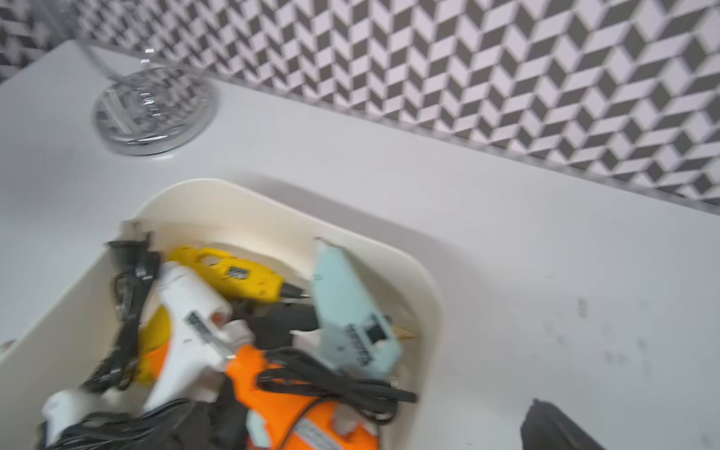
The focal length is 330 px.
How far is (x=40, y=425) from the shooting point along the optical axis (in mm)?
220

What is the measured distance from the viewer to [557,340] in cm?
31.4

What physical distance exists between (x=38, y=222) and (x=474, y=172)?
501 mm

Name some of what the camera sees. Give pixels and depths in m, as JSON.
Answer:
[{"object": "orange hot melt glue gun", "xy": [312, 443], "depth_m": 0.183}]

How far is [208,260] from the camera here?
28.9 cm

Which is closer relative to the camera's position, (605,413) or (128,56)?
(605,413)

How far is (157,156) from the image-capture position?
0.391m

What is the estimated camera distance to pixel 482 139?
43.7cm

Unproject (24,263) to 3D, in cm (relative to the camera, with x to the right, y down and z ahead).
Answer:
(-33.9, 3.6, 30.2)

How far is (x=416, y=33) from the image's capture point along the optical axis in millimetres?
373

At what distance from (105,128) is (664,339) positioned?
0.641 m

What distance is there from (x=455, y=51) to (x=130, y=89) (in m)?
0.438

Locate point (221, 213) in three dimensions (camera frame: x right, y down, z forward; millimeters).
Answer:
(-127, -9, 289)

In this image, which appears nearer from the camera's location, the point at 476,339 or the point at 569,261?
the point at 476,339

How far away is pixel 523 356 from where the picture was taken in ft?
0.994

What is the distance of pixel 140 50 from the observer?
503 millimetres

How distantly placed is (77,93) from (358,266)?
1.614 feet

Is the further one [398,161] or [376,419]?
[398,161]
